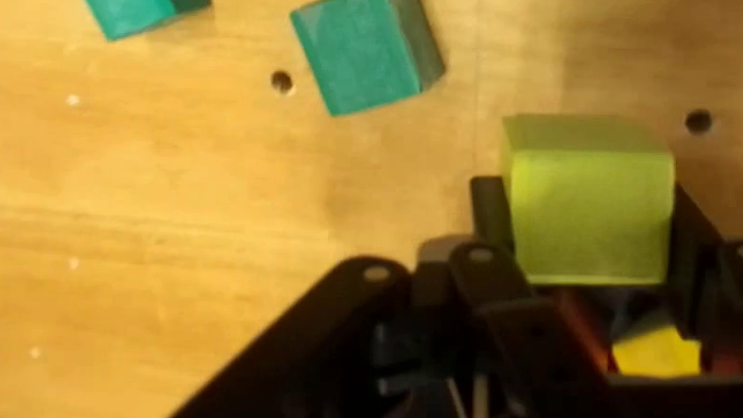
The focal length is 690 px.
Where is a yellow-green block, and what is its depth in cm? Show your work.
Location: (590, 213)
Edges: (508, 199), (674, 202)
Apparent span = √((674 - 508)² + (202 - 199)²) = 166 px
True span ≈ 3.6 cm
Distance from the camera = focal length × true span / apparent span = 690 × 3.6 / 166 = 15.0 cm
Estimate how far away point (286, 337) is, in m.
0.101
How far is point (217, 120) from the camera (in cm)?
29.2
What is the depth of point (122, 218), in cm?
32.5
